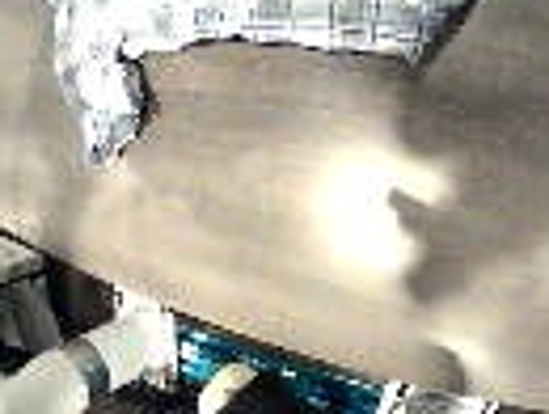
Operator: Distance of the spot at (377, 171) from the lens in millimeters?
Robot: Roughly 252 mm
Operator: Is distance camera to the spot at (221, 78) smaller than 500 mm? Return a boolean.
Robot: True
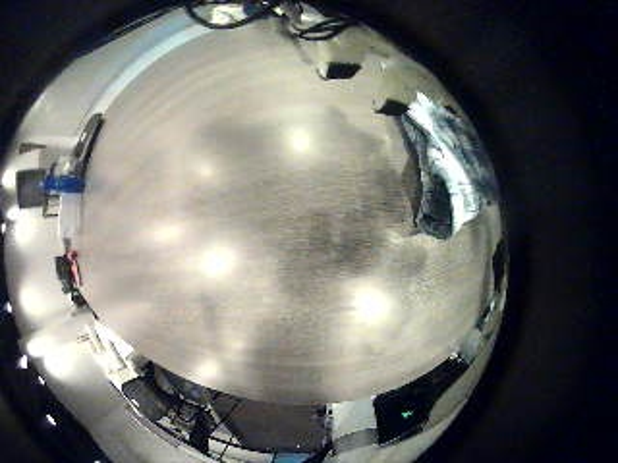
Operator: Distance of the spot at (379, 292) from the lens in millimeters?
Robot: Roughly 110 mm
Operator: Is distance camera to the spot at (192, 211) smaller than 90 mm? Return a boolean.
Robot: False
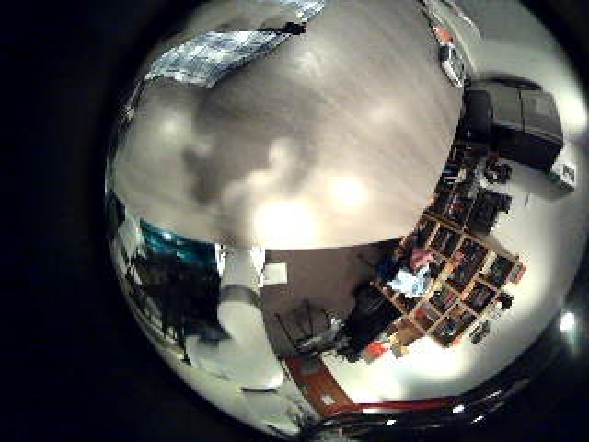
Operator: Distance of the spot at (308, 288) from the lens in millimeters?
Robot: Roughly 1366 mm
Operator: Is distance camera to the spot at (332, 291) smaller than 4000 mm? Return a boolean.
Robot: True
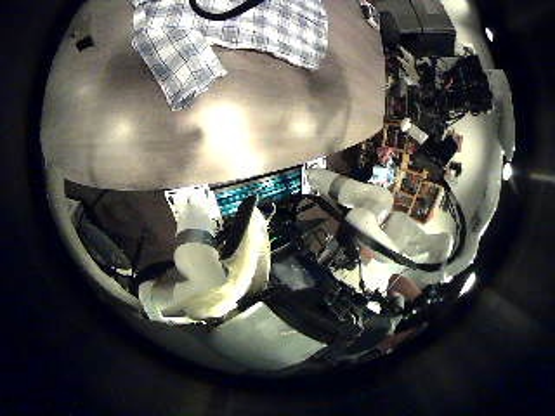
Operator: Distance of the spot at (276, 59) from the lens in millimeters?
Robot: Roughly 283 mm
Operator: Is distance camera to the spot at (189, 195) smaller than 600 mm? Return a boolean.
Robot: True
